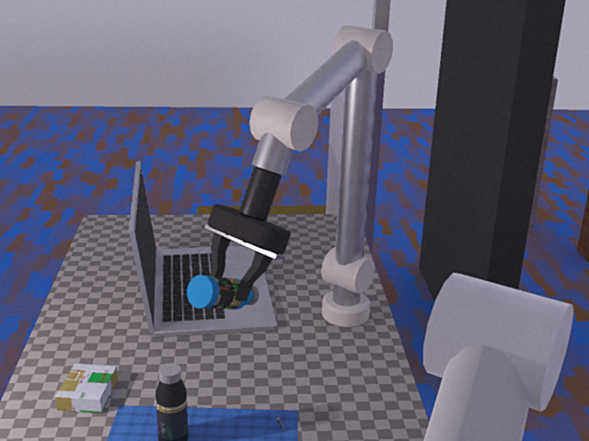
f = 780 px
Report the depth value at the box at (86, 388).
~1.17 m
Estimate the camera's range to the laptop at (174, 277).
~1.53 m
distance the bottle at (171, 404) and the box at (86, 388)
~0.18 m
